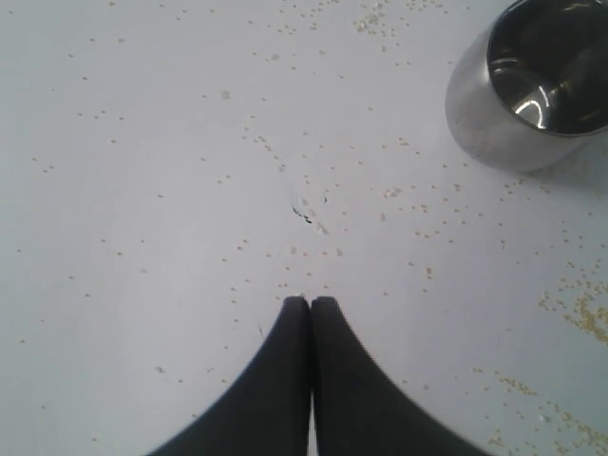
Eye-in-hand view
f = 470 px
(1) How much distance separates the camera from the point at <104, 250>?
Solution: 27.6 centimetres.
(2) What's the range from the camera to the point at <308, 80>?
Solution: 28.5 centimetres.
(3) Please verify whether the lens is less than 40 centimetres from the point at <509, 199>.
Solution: Yes.
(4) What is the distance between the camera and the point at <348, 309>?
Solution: 26.5 centimetres.
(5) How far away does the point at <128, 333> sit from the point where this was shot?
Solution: 26.9 centimetres.
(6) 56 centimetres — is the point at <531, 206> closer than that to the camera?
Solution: Yes.
